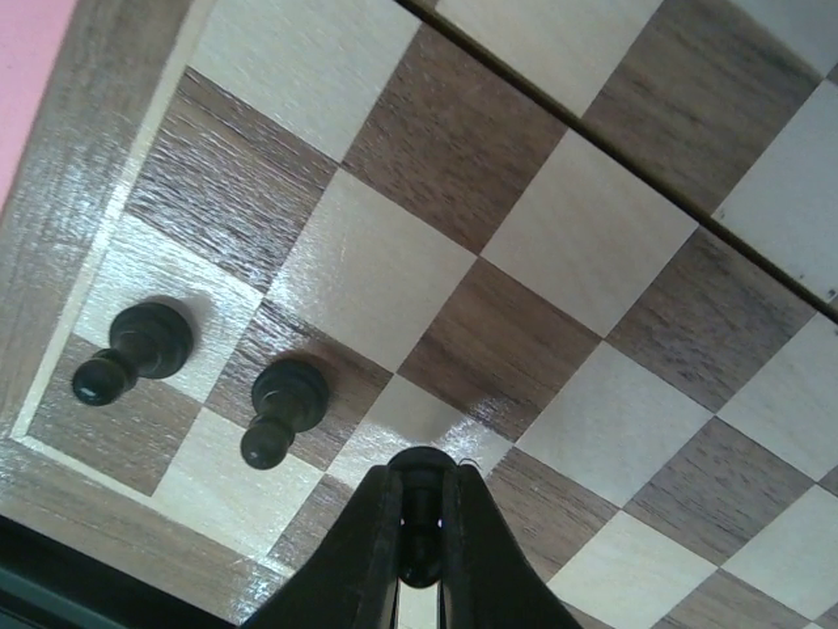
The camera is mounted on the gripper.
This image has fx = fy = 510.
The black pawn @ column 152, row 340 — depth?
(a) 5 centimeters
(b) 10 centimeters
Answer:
b
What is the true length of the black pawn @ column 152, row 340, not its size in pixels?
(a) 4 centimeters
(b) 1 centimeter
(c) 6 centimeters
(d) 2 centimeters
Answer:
d
